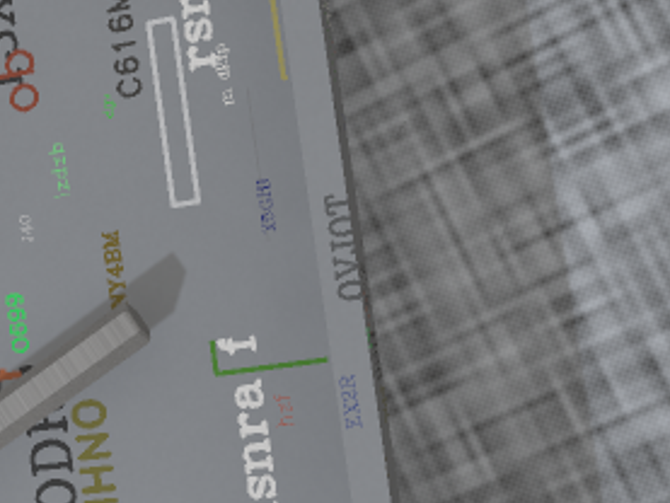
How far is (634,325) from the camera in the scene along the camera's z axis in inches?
6.07

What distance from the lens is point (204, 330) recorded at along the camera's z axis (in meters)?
0.156

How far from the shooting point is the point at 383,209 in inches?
6.20

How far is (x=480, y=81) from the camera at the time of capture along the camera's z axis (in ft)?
0.517
